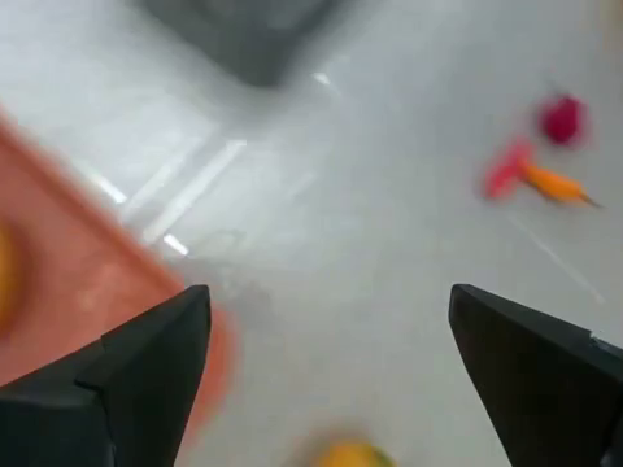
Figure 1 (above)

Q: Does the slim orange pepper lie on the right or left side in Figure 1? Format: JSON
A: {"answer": "right"}
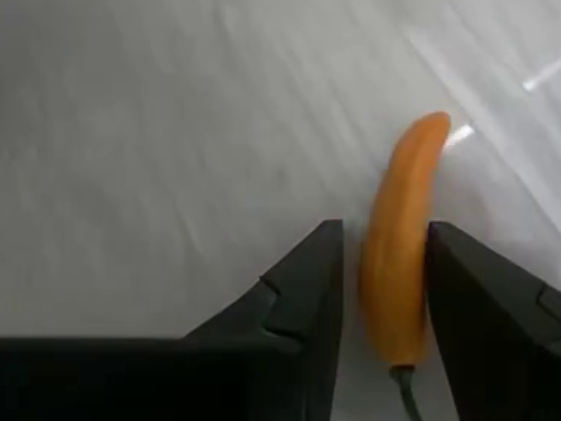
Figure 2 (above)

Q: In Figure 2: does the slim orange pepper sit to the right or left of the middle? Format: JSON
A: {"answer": "right"}
